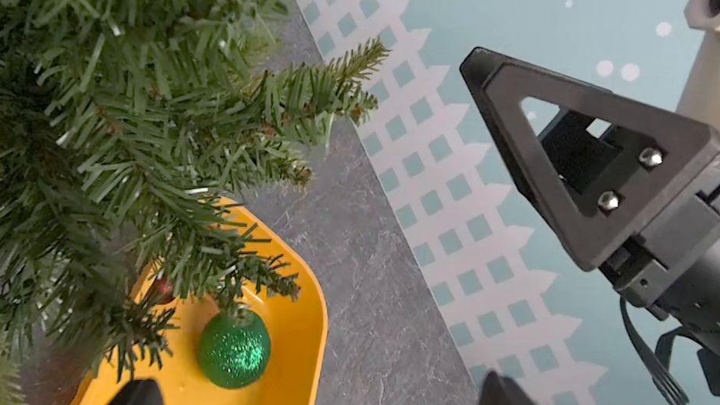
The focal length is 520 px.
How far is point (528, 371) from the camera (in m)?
0.72
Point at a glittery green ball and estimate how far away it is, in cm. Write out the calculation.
Location: (236, 342)
Opposite edges: (198, 350), (270, 350)
Size in the image = 270 - 198 = 72 px
Actual size ≈ 5.6 cm
Distance = focal length · actual size / size in the image = 520 · 5.6 / 72 = 40.4 cm
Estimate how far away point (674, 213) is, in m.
0.20
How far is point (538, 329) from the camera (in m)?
0.71
